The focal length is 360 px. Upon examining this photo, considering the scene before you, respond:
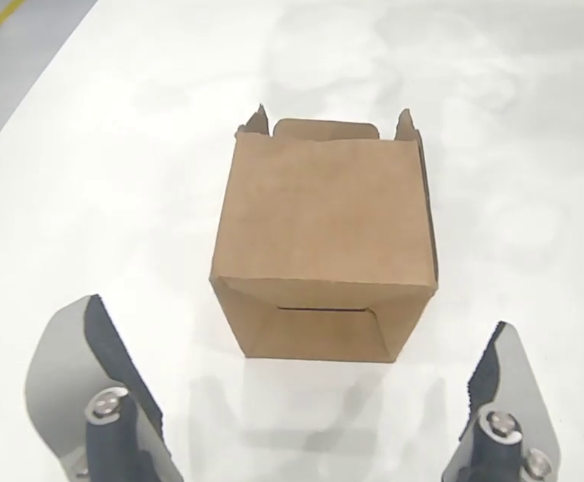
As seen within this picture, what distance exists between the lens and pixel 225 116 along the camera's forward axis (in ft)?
1.051

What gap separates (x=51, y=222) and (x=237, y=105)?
0.561 ft

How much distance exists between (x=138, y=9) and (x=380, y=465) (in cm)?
51.7

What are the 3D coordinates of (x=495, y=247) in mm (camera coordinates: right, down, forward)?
(131, 4, 228)

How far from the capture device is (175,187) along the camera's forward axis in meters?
0.272

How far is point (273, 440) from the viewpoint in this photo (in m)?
0.160

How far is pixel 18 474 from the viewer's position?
15.5 cm

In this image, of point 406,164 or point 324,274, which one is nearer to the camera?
point 324,274

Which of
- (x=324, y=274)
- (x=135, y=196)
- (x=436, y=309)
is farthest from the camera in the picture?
(x=135, y=196)

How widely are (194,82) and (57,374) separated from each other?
0.328m

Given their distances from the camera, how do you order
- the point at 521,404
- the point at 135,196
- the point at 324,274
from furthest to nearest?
the point at 135,196
the point at 324,274
the point at 521,404

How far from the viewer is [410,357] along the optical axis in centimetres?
18.4

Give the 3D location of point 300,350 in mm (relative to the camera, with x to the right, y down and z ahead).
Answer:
(4, 55, 176)

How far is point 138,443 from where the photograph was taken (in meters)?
0.068

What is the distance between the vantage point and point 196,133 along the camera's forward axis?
30.9 cm

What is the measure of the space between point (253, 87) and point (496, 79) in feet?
0.726

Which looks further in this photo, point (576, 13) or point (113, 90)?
point (576, 13)

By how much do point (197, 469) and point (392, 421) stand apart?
0.095 m

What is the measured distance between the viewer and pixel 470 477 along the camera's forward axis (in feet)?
0.214

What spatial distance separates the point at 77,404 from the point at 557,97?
41.3cm

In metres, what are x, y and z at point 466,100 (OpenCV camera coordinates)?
(0.150, -0.121, 0.326)

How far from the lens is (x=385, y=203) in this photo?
0.138 m

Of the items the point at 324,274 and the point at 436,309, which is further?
the point at 436,309
